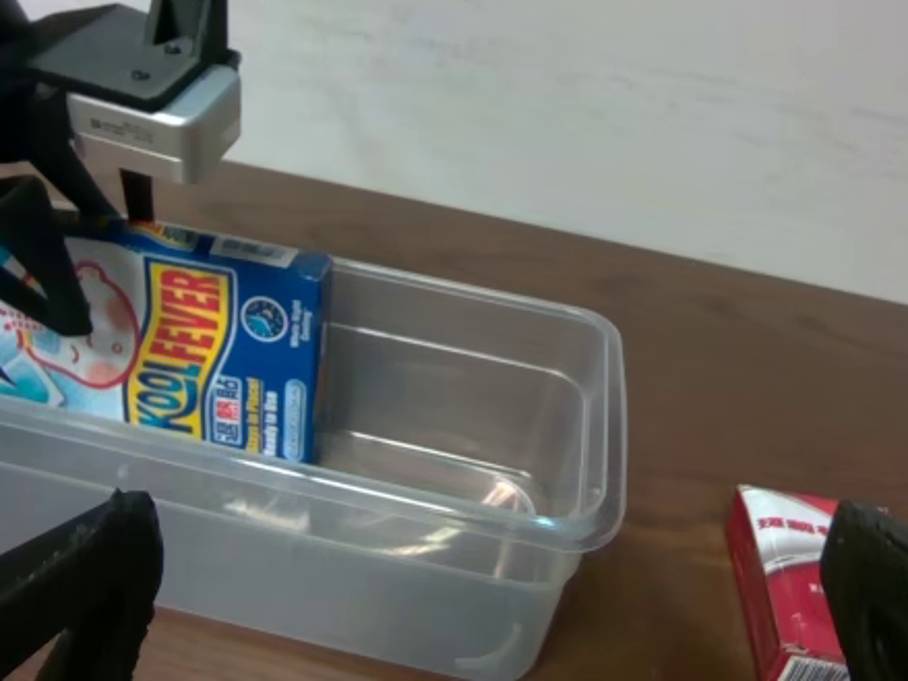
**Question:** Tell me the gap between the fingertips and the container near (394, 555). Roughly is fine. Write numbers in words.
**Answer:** fourteen centimetres

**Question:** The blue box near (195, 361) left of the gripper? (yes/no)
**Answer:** yes

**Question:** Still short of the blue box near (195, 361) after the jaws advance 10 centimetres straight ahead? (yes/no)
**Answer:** yes

